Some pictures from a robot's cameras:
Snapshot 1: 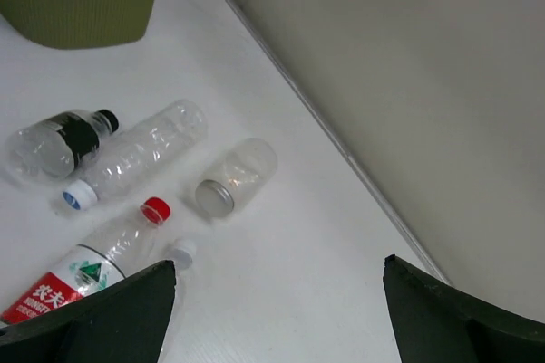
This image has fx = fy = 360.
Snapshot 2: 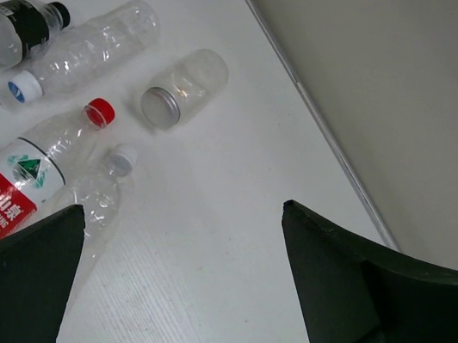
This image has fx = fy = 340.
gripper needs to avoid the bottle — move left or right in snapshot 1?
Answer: right
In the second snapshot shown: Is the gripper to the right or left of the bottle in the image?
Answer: right
